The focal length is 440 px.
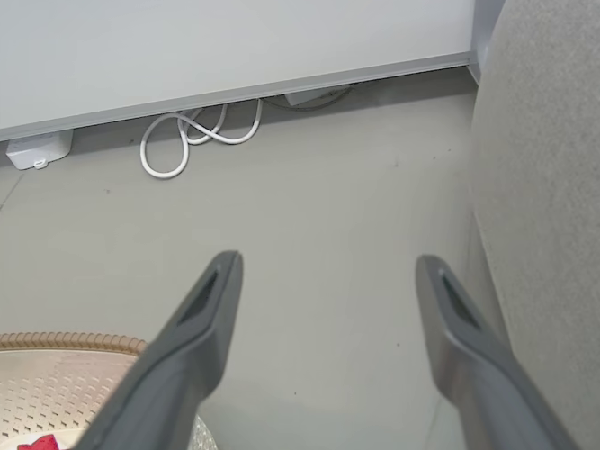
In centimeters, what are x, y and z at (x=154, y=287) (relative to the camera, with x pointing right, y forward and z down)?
(-17.6, 54.2, 7.6)

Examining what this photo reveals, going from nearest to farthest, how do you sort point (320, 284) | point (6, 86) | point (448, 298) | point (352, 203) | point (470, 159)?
point (448, 298), point (470, 159), point (320, 284), point (352, 203), point (6, 86)

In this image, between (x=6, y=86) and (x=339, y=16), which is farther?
(x=6, y=86)

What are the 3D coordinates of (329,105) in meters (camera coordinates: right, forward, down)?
(0.048, 0.720, -0.193)

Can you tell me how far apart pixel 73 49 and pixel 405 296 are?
53.6cm

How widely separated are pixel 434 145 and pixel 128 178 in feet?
1.505

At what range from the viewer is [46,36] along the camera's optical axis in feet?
1.956

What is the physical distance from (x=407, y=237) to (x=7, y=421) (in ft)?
1.458

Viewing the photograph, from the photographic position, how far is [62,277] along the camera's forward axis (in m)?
0.583

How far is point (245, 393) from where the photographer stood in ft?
1.418

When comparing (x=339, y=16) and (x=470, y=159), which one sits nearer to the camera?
(x=470, y=159)

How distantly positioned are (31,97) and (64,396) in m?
0.478

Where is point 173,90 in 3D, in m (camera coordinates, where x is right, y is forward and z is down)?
(-0.182, 0.656, -0.194)

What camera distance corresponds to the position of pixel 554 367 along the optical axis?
21.0cm

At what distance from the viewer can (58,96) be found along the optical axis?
2.171 ft

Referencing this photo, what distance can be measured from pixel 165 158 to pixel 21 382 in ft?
1.355

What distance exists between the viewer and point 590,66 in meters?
0.184

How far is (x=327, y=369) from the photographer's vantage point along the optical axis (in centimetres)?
43.2

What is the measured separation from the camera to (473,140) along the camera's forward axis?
37.2cm

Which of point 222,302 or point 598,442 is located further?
point 598,442

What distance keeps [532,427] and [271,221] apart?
1.720ft

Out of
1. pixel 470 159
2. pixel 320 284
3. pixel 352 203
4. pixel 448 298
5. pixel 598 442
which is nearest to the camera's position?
pixel 448 298

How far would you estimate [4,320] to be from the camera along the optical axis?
21.76 inches
